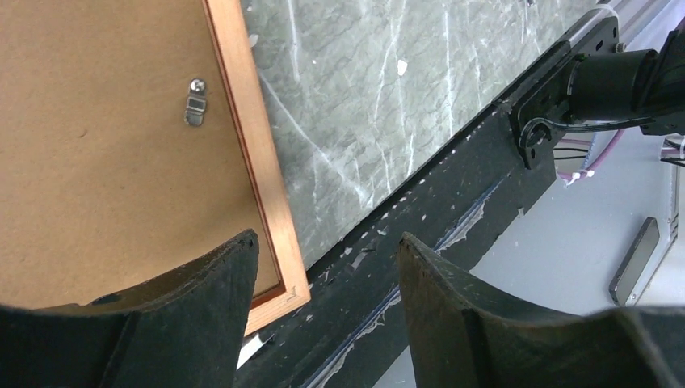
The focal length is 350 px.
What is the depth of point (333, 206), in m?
0.233
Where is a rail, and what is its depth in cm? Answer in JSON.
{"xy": [246, 137], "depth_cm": 17.3}
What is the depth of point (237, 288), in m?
0.120
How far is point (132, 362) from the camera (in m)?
0.061
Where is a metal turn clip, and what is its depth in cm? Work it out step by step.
Position in the image: (194, 101)
Endpoints: (193, 125), (200, 79)
Apparent span = √((200 - 193)² + (125 - 79)²) = 47 px
True span ≈ 2.2 cm
Distance from the camera = focal length × true span / apparent span = 350 × 2.2 / 47 = 16.4 cm
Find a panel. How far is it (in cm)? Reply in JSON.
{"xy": [105, 162], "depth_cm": 15.0}
